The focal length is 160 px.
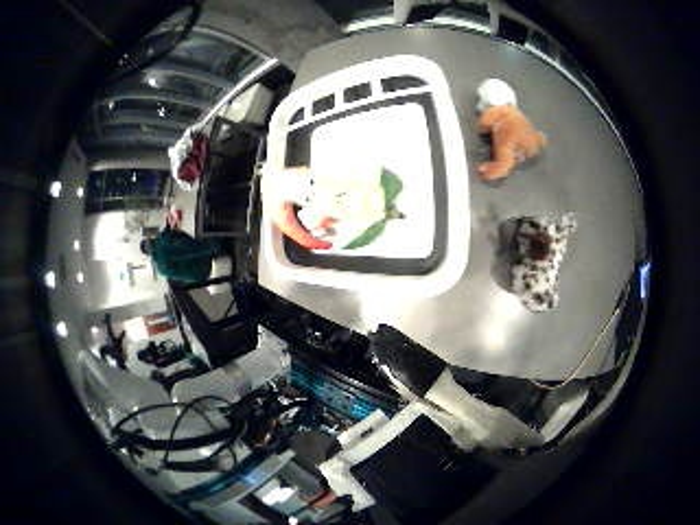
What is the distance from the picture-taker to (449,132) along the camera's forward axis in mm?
142

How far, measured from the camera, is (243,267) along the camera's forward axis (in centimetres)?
174.0

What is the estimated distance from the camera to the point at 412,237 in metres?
0.274

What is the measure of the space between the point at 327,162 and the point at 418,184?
0.652 ft

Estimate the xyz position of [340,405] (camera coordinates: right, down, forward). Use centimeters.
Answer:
(-1.9, 39.7, 34.8)

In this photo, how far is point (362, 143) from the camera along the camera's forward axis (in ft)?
0.938

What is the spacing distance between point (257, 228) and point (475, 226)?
5.754 ft

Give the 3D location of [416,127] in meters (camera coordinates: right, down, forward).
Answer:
(0.128, -0.241, 0.237)

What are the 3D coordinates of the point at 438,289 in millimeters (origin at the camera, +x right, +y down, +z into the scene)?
(107, 37, 176)

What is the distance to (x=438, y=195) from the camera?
22.3 cm

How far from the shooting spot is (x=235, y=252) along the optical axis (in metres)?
1.822

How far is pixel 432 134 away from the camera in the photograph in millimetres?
217

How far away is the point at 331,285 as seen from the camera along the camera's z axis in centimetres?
24.4

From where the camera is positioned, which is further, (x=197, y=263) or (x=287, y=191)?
(x=197, y=263)

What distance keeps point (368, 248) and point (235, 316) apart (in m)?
1.473

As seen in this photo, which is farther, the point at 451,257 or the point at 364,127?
the point at 364,127

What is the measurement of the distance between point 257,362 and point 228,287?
1885mm

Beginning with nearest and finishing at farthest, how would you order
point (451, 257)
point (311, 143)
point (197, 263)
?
point (451, 257), point (311, 143), point (197, 263)

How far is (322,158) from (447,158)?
26.8 cm

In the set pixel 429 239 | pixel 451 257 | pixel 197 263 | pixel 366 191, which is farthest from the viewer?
pixel 197 263

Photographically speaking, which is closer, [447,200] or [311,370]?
[447,200]

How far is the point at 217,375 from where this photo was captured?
0.281 metres

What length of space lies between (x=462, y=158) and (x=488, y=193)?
0.476 feet
